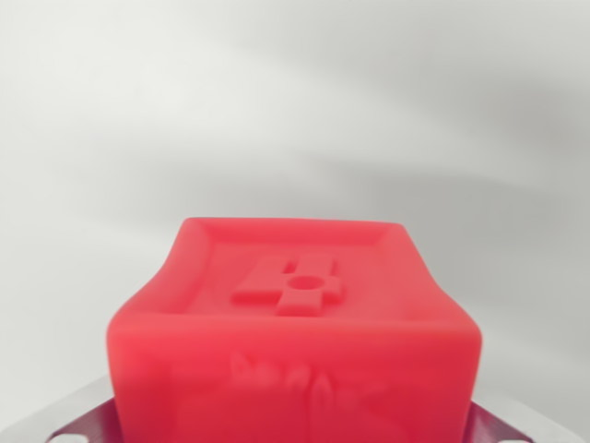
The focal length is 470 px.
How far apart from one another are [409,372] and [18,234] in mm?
207

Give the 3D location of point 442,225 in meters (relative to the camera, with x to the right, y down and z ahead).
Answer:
(0.064, 0.001, 0.213)

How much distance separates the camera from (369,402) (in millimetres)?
74

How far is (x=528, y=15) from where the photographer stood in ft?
0.619

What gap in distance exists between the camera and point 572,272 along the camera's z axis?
218 millimetres

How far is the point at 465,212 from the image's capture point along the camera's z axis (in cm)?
21.1

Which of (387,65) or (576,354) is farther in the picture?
(576,354)

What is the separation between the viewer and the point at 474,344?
0.234ft

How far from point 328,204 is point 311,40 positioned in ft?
0.229

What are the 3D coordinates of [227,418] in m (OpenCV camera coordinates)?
(-0.012, 0.031, 0.076)

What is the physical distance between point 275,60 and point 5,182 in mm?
132

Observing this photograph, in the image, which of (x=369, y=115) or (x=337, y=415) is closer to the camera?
(x=337, y=415)

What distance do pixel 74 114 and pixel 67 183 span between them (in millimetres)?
31

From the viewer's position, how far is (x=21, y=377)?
9.36 inches

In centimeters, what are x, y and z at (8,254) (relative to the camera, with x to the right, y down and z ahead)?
(-13.7, 1.5, 22.0)

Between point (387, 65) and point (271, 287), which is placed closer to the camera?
point (271, 287)

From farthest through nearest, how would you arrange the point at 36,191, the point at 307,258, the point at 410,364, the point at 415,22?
the point at 36,191, the point at 415,22, the point at 307,258, the point at 410,364

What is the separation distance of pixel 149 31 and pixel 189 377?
16.4cm

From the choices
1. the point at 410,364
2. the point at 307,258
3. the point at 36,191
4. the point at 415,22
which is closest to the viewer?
the point at 410,364

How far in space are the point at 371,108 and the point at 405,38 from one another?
3.0cm

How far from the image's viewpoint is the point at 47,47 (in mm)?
195

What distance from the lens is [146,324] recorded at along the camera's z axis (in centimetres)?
7.0

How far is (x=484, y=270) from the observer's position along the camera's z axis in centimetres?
21.9
